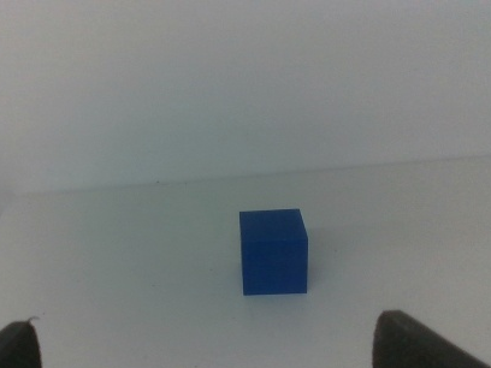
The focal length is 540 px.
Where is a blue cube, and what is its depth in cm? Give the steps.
Location: (273, 232)
Opposite edges: (272, 211), (276, 294)
Apparent span = √((276 − 272)² + (294 − 211)²) = 83 px
Physical span ≈ 6.6 cm
Distance = focal length × physical span ÷ apparent span = 540 × 6.6 ÷ 83 = 42.9 cm
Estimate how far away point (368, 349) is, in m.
0.368
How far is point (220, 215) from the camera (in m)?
0.557
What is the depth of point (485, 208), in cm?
52.0
